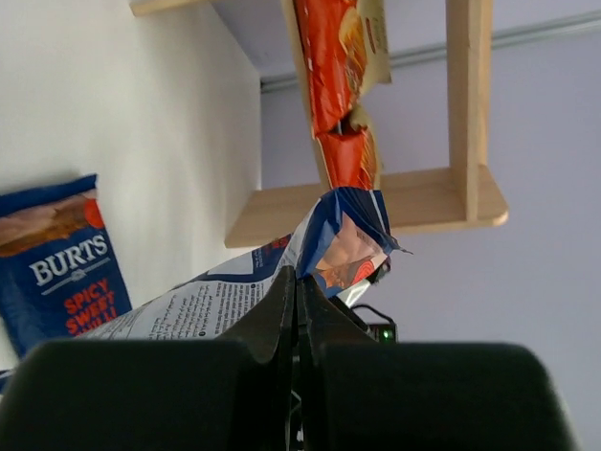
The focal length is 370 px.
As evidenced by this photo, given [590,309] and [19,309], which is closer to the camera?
[19,309]

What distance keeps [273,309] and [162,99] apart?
0.518m

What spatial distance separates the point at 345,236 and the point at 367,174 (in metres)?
0.446

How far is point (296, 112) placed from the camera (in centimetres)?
95.0

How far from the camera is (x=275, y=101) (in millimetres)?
964

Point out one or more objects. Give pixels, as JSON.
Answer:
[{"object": "bag", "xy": [215, 297]}]

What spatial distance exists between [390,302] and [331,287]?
710 millimetres

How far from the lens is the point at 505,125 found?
0.817m

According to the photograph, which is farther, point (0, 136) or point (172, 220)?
point (172, 220)

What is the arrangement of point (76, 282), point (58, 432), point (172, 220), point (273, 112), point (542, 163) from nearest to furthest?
point (58, 432) → point (76, 282) → point (172, 220) → point (542, 163) → point (273, 112)

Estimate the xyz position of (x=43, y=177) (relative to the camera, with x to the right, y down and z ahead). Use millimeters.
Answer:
(-238, -44, 343)

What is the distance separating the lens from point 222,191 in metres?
0.690

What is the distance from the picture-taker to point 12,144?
31.9cm

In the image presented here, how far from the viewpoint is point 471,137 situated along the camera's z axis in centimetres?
50.3

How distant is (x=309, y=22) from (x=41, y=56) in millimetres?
284

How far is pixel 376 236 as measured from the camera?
163 millimetres

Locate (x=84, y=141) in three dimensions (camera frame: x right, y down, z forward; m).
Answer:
(-0.228, -0.089, 0.393)

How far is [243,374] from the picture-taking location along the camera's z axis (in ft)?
0.119
